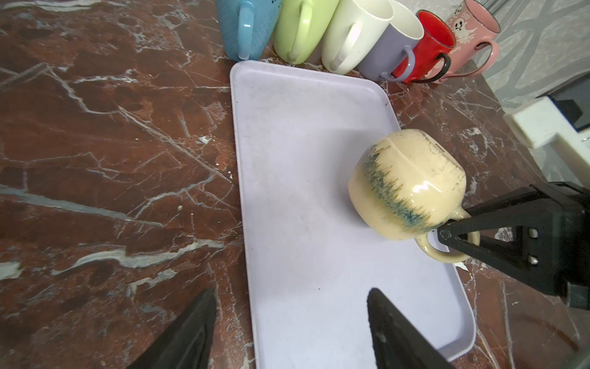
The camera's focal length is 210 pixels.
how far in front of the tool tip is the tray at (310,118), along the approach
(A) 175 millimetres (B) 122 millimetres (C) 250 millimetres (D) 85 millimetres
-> C
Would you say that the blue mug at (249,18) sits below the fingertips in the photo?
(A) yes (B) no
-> B
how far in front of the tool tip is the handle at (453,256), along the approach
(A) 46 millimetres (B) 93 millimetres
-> B
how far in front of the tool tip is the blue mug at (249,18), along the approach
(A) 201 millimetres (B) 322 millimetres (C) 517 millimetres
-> A
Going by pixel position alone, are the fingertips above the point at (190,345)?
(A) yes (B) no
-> A
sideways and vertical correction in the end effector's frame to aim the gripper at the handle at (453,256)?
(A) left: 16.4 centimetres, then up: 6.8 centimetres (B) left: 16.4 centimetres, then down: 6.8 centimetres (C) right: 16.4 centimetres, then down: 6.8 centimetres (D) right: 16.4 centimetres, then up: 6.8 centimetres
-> C
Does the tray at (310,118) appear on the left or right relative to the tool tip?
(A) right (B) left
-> A
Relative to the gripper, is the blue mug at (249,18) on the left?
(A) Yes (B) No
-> A
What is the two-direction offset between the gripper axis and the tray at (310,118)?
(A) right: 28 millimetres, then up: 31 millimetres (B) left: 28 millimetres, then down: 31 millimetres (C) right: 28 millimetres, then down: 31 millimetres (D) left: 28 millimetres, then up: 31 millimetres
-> A
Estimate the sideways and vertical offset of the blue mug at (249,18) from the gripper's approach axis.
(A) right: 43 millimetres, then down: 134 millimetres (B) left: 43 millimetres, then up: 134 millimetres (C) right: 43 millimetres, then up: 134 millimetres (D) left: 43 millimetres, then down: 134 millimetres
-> B
